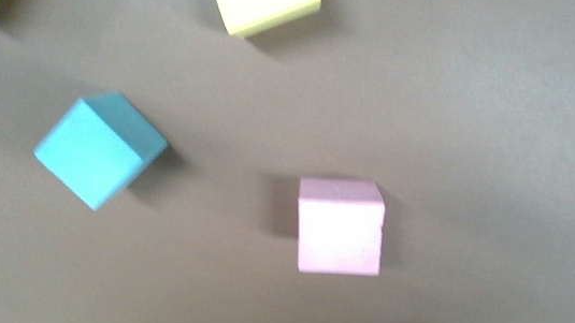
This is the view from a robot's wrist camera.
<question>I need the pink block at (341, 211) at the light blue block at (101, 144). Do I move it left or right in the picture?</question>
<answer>Left</answer>
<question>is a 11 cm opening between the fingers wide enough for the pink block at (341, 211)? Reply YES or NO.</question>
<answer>YES</answer>
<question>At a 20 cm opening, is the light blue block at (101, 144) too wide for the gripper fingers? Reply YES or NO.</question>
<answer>NO</answer>
